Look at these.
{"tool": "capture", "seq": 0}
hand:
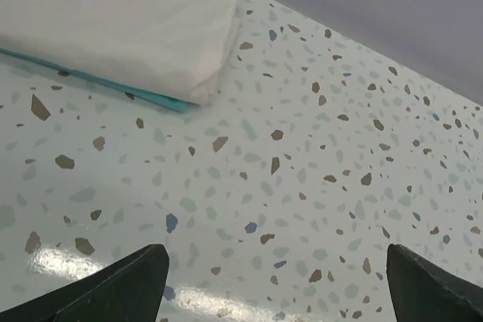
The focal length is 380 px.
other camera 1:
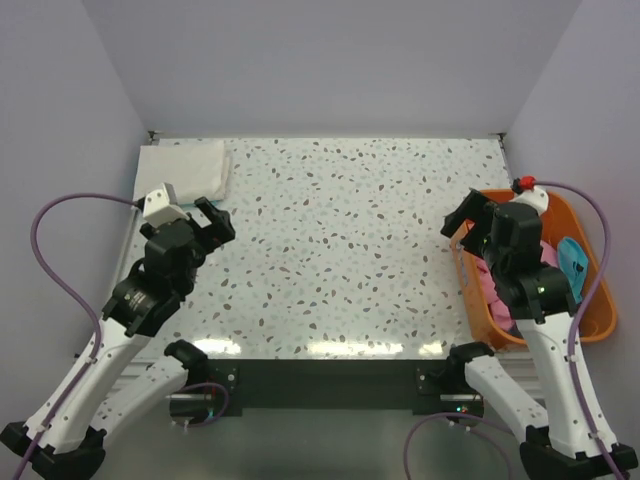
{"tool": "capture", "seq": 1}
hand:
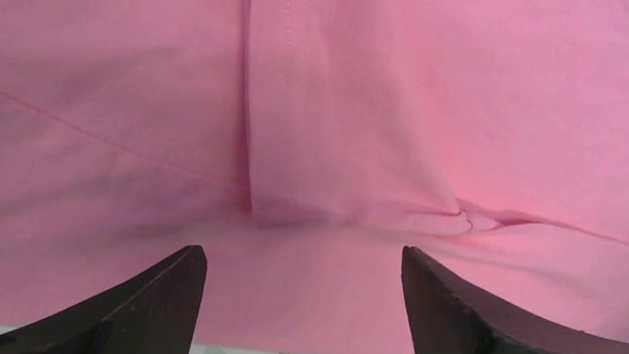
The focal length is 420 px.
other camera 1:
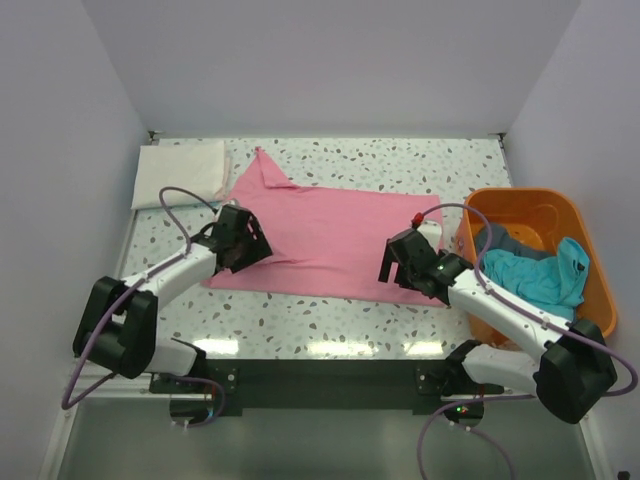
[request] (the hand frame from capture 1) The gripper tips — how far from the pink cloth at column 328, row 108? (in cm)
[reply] Straight-line range from the fingertips to the pink cloth at column 328, row 108: 6.4 cm.
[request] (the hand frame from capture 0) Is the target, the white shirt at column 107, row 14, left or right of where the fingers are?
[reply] To bring the tool in line with the white shirt at column 107, row 14, nudge it left.
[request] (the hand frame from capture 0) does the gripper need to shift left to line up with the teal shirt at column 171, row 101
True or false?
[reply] true
